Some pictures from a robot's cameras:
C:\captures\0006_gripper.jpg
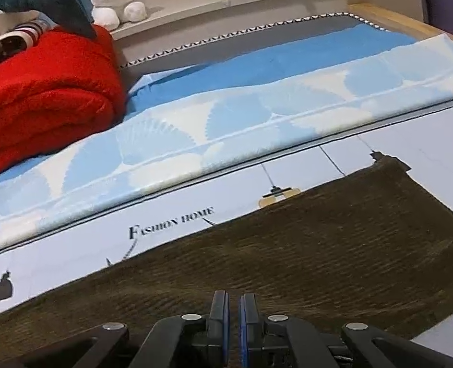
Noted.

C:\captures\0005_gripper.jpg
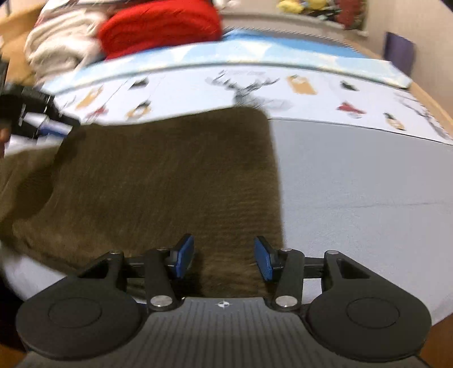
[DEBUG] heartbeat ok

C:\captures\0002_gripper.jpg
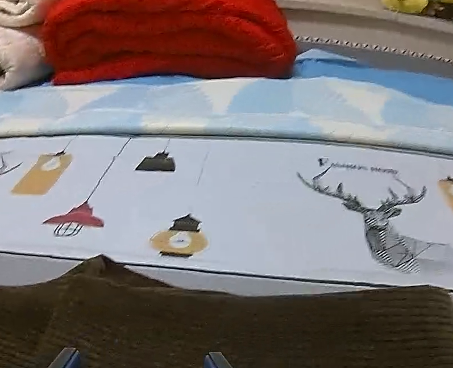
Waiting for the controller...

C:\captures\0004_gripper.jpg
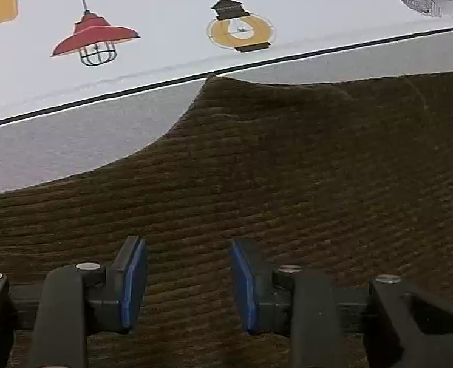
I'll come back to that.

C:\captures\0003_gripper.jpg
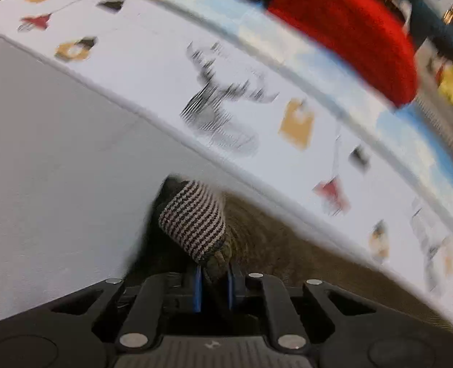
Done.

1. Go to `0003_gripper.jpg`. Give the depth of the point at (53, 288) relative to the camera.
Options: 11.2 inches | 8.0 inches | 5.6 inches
8.0 inches
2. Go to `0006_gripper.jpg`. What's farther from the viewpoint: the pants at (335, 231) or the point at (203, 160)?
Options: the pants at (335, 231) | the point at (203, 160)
the point at (203, 160)
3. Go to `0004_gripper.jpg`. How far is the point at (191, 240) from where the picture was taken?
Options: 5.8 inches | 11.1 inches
11.1 inches
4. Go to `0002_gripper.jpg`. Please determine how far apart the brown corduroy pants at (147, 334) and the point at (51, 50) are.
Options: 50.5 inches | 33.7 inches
33.7 inches
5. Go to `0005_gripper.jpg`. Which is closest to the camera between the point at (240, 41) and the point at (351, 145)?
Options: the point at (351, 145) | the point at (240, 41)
the point at (351, 145)
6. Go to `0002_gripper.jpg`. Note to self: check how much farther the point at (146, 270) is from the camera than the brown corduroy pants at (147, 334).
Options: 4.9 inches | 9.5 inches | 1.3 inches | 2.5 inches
4.9 inches
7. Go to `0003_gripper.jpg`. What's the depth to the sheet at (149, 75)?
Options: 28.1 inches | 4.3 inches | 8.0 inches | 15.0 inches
15.0 inches
